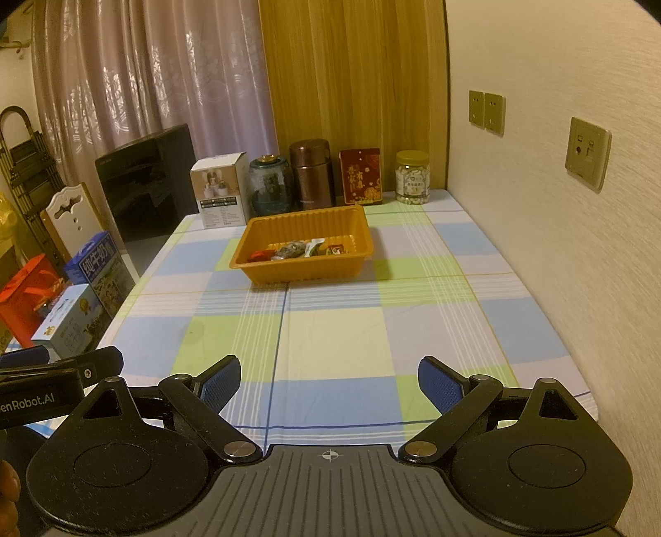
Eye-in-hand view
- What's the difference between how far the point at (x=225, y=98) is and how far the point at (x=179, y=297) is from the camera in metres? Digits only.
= 0.820
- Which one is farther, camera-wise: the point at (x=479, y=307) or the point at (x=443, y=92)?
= point at (x=443, y=92)
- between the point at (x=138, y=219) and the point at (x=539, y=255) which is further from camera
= point at (x=138, y=219)
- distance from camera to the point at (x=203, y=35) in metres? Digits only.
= 1.160
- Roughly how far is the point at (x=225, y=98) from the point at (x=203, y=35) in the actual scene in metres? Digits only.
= 0.425
